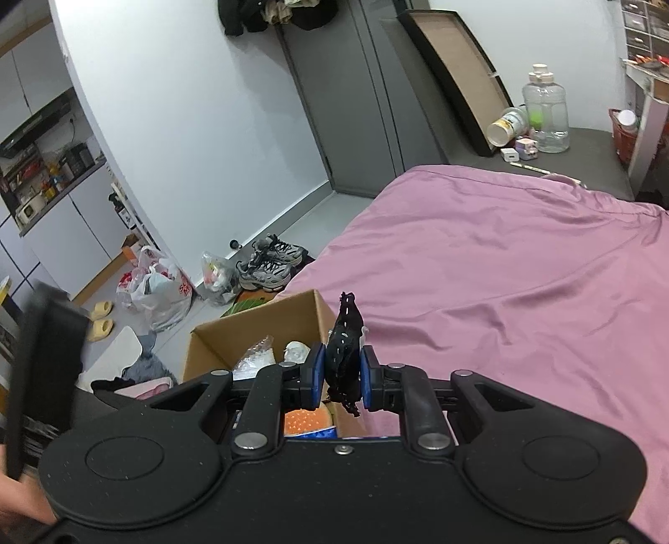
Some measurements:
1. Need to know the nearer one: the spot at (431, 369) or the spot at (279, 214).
spot at (431, 369)
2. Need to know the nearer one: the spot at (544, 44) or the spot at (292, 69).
spot at (544, 44)
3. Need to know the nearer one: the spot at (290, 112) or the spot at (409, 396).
spot at (409, 396)
